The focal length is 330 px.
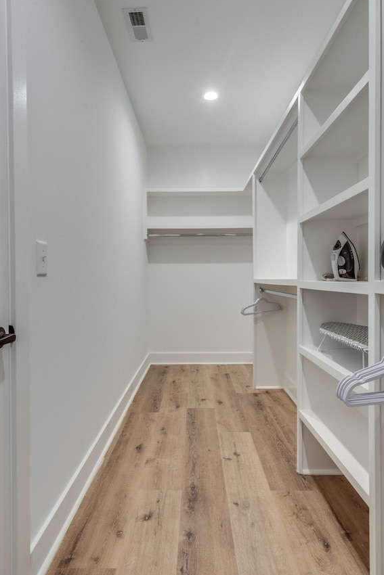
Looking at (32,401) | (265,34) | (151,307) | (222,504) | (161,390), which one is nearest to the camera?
(32,401)

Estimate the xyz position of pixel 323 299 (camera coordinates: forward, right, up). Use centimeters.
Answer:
(165, 66, -6)

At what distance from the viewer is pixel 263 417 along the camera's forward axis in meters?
2.39

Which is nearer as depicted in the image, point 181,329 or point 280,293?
point 280,293

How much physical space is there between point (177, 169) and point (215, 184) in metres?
0.48

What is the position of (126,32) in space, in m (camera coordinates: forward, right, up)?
(2.01, -0.41, 1.60)

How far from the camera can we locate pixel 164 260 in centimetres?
382

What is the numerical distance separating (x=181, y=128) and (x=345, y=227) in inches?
93.0

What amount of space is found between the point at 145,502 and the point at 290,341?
184 cm

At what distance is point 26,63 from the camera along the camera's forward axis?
104cm

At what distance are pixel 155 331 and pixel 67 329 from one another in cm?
249

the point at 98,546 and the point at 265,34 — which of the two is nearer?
the point at 98,546

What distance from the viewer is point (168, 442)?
6.64 feet

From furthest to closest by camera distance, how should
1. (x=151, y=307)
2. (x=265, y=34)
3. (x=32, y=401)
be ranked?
(x=151, y=307)
(x=265, y=34)
(x=32, y=401)

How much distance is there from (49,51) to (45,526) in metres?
1.74

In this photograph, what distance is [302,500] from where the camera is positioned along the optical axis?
1490 millimetres

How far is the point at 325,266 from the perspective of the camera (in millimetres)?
1623

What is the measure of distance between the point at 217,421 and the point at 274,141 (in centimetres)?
199

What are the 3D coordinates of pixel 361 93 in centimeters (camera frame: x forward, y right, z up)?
(105, 55, 63)

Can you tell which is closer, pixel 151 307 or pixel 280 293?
pixel 280 293

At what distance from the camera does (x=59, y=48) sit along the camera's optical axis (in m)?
1.31

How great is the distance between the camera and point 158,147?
148 inches

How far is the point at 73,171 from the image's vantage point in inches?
57.5
